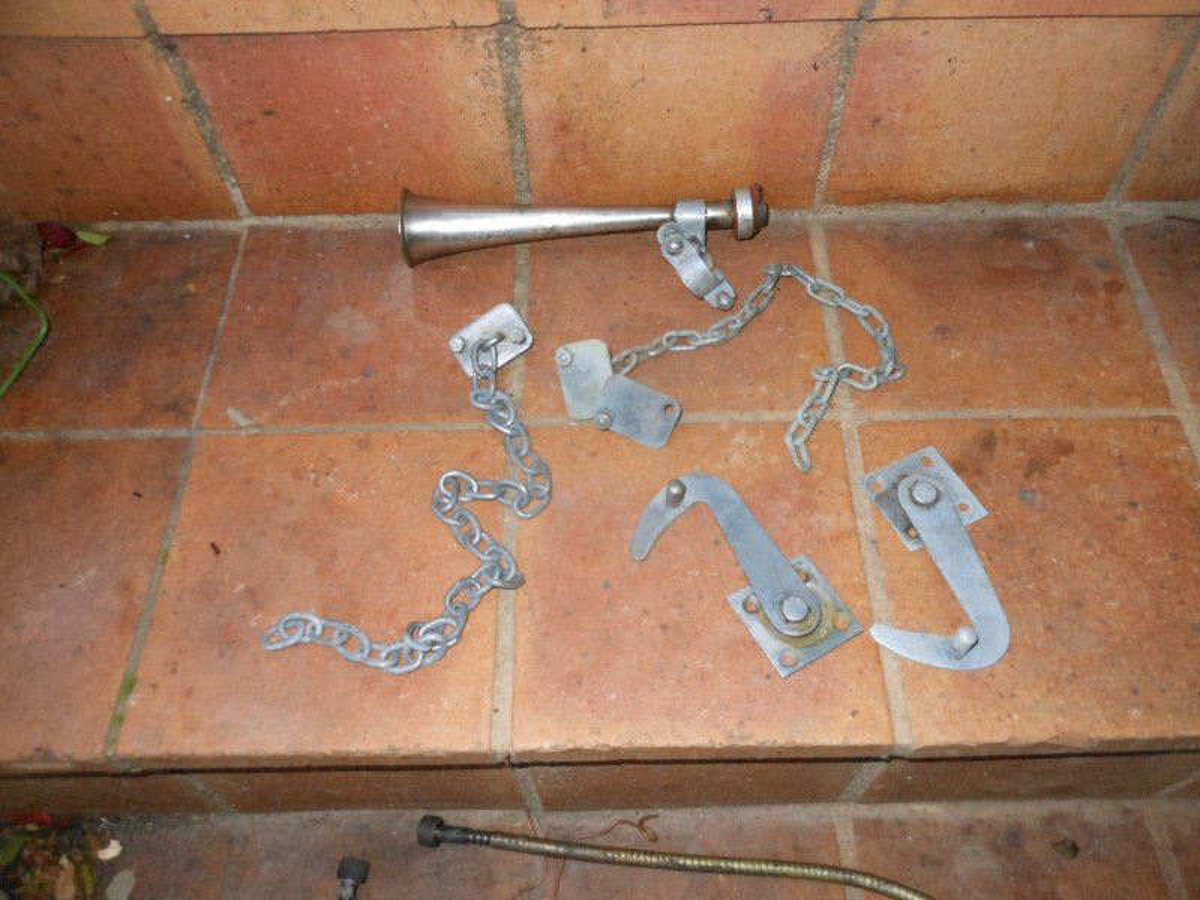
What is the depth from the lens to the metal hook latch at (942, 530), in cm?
59.3
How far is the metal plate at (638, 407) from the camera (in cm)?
65.2
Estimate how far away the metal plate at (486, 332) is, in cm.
64.6
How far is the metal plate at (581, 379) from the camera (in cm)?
62.8
